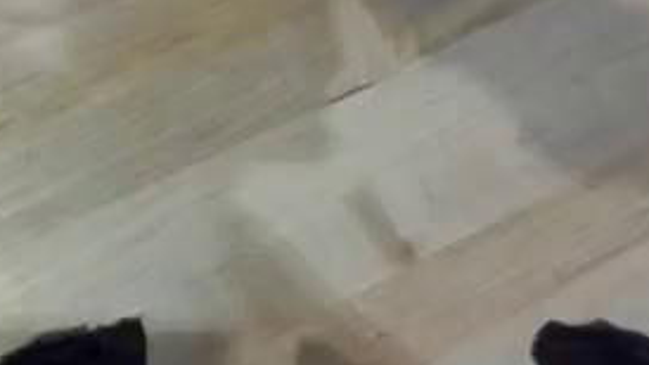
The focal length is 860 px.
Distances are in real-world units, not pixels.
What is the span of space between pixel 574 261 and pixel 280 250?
0.15 metres

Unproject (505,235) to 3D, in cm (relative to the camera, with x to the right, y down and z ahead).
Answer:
(8.9, 2.8, 46.2)

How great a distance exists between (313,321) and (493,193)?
0.12 m

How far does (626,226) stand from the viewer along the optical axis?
0.49m

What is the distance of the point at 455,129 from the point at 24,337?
0.24 meters

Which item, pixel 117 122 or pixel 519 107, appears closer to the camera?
pixel 117 122

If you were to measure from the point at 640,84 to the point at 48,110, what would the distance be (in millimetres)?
316

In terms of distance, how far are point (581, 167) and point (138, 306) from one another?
24.5 centimetres

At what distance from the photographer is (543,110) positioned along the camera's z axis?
19.30 inches

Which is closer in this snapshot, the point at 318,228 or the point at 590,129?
the point at 318,228

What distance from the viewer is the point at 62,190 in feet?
1.29

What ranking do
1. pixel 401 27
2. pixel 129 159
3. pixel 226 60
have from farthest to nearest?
1. pixel 401 27
2. pixel 226 60
3. pixel 129 159

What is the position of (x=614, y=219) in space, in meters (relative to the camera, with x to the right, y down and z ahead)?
(0.146, 0.021, 0.486)

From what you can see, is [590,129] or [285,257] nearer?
[285,257]

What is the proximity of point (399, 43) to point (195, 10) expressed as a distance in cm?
10.8

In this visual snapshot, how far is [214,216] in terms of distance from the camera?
0.41 meters

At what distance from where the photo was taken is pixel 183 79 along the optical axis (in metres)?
0.43

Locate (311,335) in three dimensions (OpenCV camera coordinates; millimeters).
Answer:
(-6, 73, 413)

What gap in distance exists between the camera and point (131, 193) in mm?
403

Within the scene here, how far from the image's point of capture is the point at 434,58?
0.48 m

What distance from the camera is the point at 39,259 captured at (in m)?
0.38

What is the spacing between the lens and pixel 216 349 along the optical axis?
395 mm

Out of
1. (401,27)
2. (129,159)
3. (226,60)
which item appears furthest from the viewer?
(401,27)
